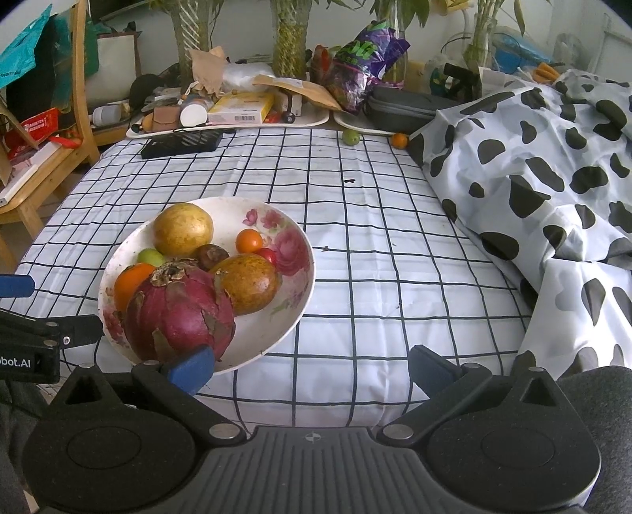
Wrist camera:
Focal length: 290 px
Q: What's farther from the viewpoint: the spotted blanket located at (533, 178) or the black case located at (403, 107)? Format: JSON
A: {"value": "black case"}
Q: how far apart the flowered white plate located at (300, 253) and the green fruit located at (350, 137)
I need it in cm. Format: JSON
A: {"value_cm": 28.3}
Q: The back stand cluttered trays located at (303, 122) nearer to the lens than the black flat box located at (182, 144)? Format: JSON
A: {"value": false}
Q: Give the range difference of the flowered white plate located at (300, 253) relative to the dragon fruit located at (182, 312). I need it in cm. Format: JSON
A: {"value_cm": 11.4}
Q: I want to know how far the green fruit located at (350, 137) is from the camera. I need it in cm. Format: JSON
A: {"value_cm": 44.7}
